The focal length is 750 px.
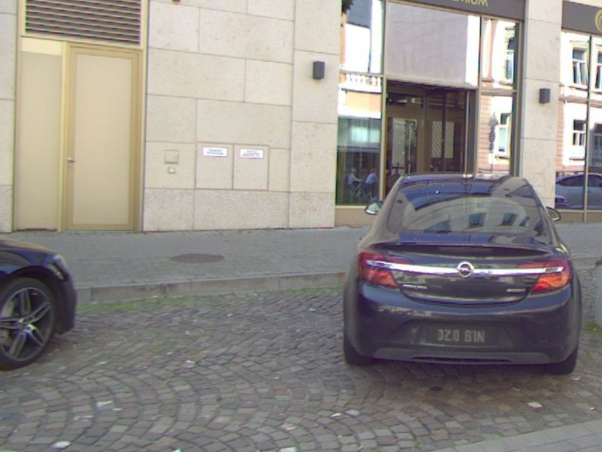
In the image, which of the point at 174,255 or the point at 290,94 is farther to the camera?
the point at 290,94

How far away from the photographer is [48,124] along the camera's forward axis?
12.3 meters

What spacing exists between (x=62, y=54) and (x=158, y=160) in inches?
79.5

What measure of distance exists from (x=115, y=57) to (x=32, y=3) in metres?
1.29

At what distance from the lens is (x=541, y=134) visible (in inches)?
586

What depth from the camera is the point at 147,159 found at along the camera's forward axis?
12.6m

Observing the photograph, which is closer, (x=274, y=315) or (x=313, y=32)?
(x=274, y=315)

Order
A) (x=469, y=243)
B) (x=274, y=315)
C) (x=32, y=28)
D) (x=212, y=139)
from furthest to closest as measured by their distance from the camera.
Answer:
(x=212, y=139) > (x=32, y=28) > (x=274, y=315) > (x=469, y=243)

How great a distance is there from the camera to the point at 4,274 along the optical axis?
6215mm

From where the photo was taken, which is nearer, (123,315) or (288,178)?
(123,315)

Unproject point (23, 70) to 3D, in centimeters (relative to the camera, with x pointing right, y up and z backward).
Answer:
(-395, 223, -1210)

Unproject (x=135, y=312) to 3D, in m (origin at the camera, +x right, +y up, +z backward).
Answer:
(-1.51, -0.78, -7.69)

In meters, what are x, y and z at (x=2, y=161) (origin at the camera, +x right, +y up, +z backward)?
(-4.15, 0.92, -11.93)

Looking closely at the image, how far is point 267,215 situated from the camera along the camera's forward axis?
13242 millimetres

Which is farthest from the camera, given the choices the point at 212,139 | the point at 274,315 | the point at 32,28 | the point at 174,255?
the point at 212,139

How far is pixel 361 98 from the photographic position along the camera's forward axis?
1546 inches

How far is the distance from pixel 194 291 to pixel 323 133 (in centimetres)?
537

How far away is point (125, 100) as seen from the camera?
12566mm

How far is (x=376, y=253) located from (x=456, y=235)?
0.55 metres

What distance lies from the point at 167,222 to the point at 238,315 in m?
5.56

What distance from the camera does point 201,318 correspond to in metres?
7.41

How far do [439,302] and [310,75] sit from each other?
8.93 meters

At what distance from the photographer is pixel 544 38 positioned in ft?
48.3
